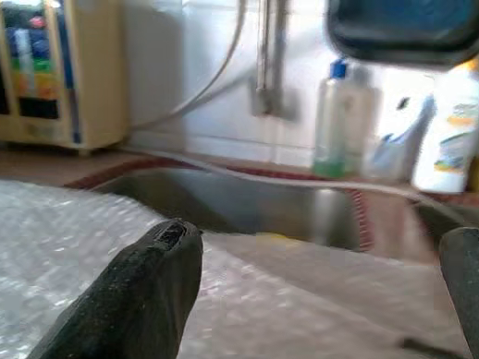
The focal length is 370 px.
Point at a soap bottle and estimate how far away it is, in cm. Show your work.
Position in the image: (447, 152)
Endpoints: (436, 192), (471, 60)
Size in pixels = sqrt((471 - 436)^2 + (192 - 60)^2) = 137 px
Actual size ≈ 21.5 cm
Depth = focal length * actual size / size in pixels = 370 * 21.5 / 137 = 58.1 cm
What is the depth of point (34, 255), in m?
0.273
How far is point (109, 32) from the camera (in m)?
0.635
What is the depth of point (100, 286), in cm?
6.6
